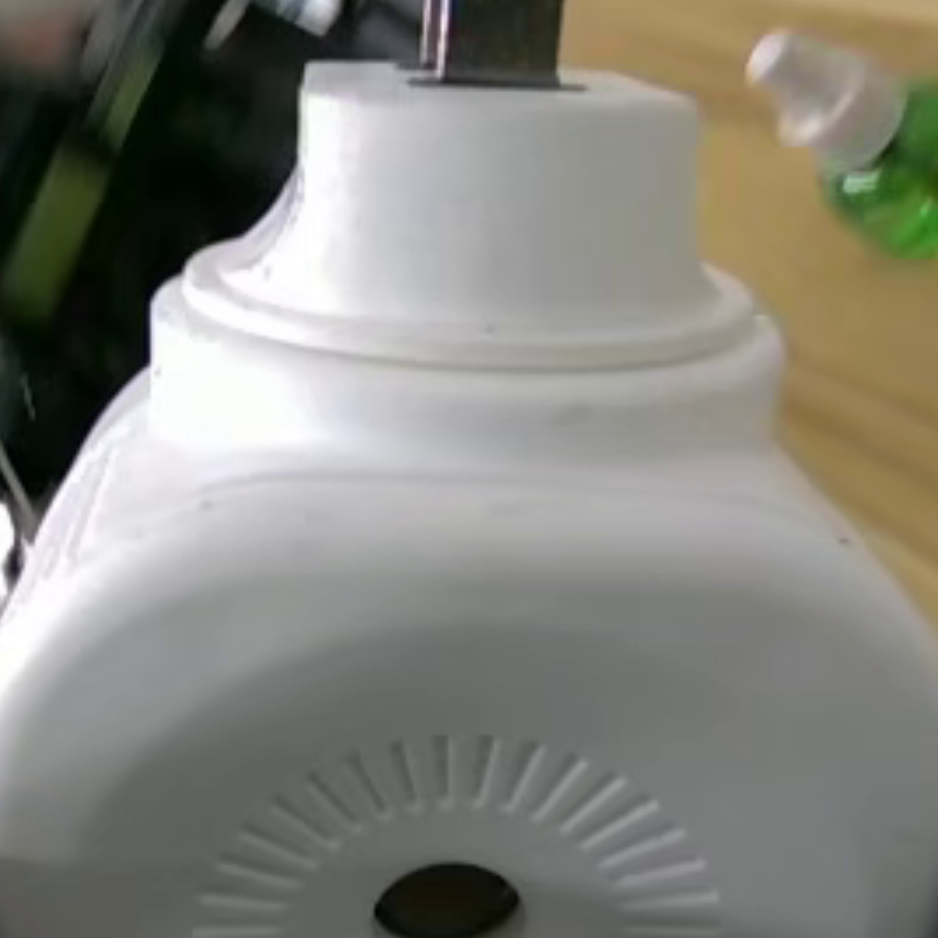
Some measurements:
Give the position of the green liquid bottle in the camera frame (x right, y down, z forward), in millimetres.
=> (164, -112, 364)
